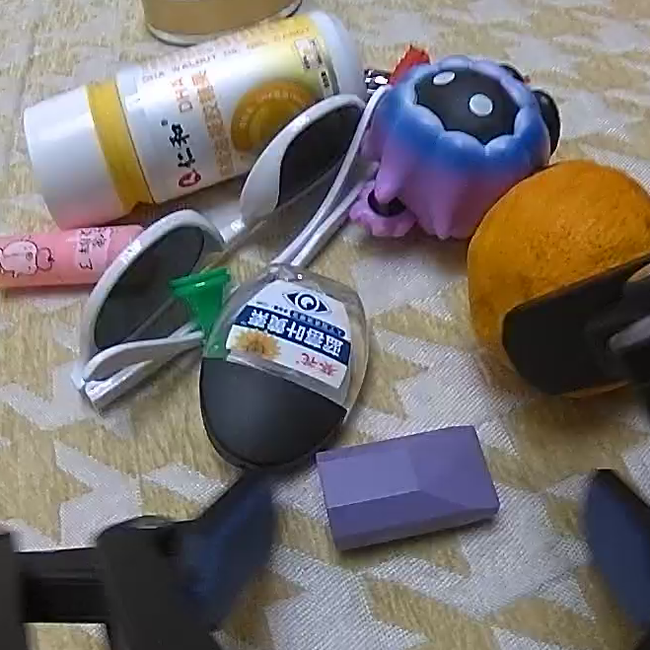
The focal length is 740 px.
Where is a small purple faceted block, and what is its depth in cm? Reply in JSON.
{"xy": [427, 480], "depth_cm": 15.3}
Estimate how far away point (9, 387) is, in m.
0.186
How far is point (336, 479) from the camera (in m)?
0.153
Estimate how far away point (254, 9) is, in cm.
29.4
